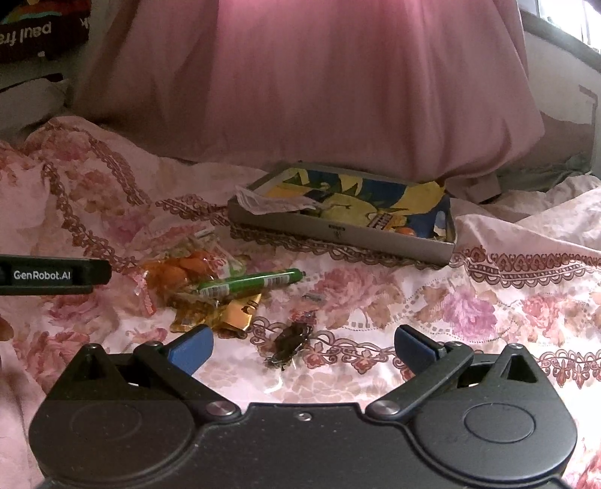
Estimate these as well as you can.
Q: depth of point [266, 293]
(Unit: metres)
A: About 0.339 m.
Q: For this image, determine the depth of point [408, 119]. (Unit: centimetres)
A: About 53.5 cm.
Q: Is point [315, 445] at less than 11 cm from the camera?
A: Yes.
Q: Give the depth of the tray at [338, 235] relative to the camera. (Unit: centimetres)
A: About 39.2 cm.
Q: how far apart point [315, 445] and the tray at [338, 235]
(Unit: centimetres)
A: About 35.5 cm.
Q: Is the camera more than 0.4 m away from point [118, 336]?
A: No.
